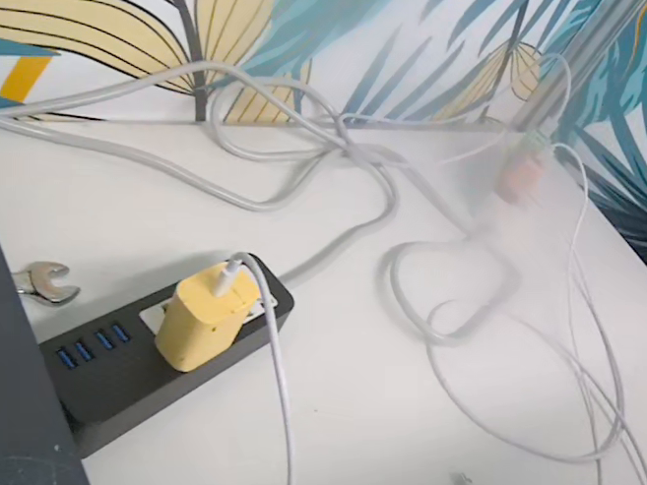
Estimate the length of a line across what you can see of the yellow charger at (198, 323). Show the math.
Actual size: about 6.4 cm
Edges: (171, 365), (238, 262)
Size in the image = sqrt((238 - 171)^2 + (365 - 262)^2) = 123 px
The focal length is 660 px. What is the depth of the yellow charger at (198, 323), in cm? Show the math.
Depth = focal length * actual size / size in the image = 660 * 6.4 / 123 = 34.3 cm
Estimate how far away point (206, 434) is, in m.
0.369
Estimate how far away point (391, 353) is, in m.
0.489
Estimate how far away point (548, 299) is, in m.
0.656
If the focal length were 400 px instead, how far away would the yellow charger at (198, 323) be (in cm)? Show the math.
Depth = focal length * actual size / size in the image = 400 * 6.4 / 123 = 20.8 cm
